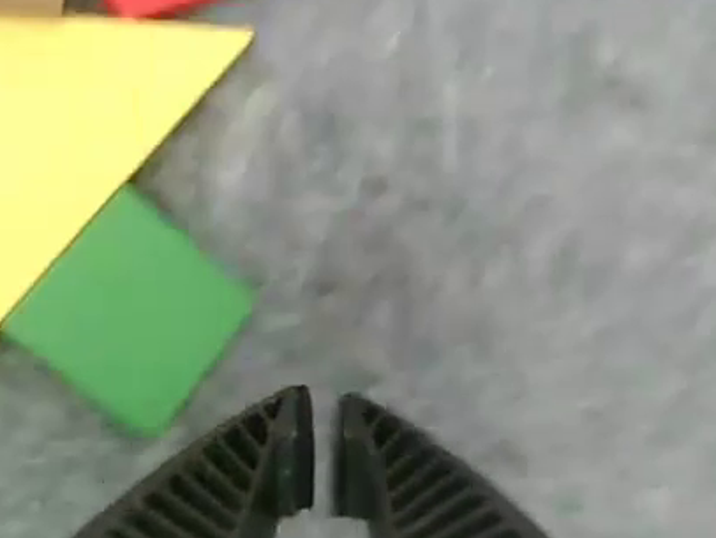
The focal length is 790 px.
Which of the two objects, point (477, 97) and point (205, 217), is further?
point (477, 97)

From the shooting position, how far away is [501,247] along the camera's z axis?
213mm

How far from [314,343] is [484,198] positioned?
0.06 meters

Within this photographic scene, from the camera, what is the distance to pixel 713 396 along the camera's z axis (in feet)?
0.80

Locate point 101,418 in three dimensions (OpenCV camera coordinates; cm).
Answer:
(-5.1, 3.0, 16.0)

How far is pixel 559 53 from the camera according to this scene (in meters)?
0.23

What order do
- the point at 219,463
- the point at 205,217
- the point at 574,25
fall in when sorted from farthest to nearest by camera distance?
the point at 574,25, the point at 205,217, the point at 219,463

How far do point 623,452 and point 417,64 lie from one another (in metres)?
0.12

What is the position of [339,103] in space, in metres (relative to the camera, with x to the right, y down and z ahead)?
(-0.005, -0.041, 0.196)

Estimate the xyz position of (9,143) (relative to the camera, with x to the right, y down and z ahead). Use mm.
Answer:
(-66, -24, 152)

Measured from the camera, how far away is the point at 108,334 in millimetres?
154

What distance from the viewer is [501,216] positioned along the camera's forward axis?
0.21 metres

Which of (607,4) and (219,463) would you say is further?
(607,4)

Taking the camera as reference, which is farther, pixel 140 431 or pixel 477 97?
pixel 477 97

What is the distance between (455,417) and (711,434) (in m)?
0.09

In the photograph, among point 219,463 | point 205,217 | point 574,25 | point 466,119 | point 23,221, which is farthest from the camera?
point 574,25

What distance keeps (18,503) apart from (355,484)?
0.239 ft

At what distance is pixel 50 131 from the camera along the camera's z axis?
0.16m

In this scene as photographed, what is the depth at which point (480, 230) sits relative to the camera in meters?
0.21

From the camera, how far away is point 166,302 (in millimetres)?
160

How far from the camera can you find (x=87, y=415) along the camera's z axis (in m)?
0.16

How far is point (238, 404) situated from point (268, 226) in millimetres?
41

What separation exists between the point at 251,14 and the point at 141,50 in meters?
0.03
